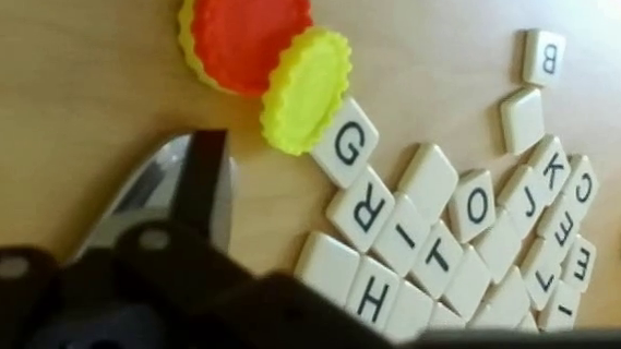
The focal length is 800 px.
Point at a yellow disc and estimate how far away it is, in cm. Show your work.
Location: (306, 92)
Edge pixels: (276, 148), (334, 31)
Span in pixels = sqrt((334 - 276)^2 + (148 - 31)^2) = 131 px
Actual span ≈ 3.1 cm
Distance from the camera = focal length * actual span / span in pixels = 800 * 3.1 / 131 = 18.9 cm
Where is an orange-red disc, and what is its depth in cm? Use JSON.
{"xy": [253, 21], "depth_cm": 17.8}
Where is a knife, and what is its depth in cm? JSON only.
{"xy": [146, 182], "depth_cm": 17.1}
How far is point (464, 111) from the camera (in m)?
0.251
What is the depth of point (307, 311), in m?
0.091
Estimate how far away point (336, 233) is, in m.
0.214
